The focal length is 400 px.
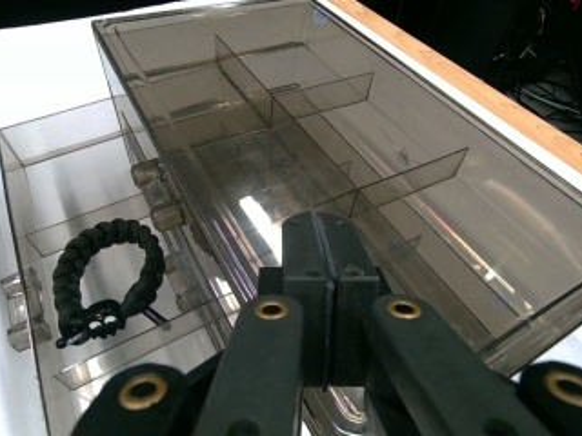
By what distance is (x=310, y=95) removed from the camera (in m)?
0.212

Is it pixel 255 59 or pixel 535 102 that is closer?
pixel 255 59

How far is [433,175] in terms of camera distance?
184 mm

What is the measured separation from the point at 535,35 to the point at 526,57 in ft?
0.299

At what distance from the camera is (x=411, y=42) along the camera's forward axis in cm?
49.1

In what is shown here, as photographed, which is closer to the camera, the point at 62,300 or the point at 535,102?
the point at 62,300

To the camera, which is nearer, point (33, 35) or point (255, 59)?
point (255, 59)

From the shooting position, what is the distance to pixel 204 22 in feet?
0.742

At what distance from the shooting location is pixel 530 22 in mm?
1601

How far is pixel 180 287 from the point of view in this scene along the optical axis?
0.202 metres

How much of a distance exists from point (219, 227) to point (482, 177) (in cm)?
12.7

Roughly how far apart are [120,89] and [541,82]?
2140mm

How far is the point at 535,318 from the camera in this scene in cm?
11.4

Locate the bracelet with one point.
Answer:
(108,273)

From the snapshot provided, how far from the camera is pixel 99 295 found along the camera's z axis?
0.706ft

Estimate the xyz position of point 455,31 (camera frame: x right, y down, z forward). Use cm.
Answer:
(65.3, -74.0, 157.5)

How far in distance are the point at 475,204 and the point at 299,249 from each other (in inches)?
5.28

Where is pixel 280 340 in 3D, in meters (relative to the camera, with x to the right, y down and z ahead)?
(-0.002, 0.019, 0.062)
